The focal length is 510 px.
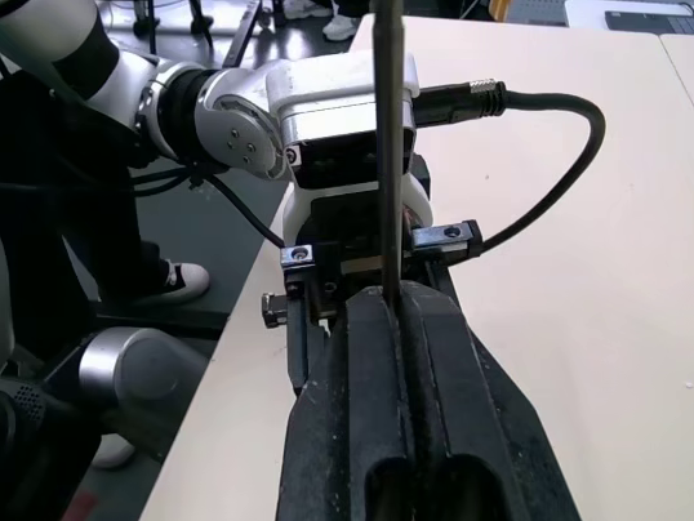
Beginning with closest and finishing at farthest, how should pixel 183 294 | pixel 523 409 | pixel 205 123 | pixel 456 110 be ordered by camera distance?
pixel 523 409 < pixel 456 110 < pixel 205 123 < pixel 183 294

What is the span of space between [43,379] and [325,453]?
45.1cm

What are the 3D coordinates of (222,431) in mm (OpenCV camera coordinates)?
(-74, 102, 301)

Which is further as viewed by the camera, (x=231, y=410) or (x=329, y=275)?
(x=231, y=410)

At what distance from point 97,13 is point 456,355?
12.97 inches

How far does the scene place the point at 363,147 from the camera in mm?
154

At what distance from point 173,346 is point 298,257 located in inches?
14.38

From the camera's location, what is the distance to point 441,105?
0.542ft

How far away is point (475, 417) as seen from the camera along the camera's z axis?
0.062 metres

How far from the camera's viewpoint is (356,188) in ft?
0.549

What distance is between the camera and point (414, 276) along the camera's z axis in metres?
0.172

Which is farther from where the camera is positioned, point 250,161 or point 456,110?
point 250,161

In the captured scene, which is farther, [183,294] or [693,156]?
[183,294]

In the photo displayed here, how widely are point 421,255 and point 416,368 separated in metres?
0.101

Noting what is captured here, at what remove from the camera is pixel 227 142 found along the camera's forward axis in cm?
29.1

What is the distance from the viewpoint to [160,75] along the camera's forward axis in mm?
319

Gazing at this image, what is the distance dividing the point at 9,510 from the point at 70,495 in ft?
0.208

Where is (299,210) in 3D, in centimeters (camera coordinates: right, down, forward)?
(-1.6, -1.7, 17.6)

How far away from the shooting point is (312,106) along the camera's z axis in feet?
0.513

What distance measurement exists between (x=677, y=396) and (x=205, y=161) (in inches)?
12.86

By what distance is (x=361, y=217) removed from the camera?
174 mm

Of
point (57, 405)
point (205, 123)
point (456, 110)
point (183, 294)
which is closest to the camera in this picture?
point (456, 110)

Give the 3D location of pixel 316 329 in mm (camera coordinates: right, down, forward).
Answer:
(-10, 22, 162)
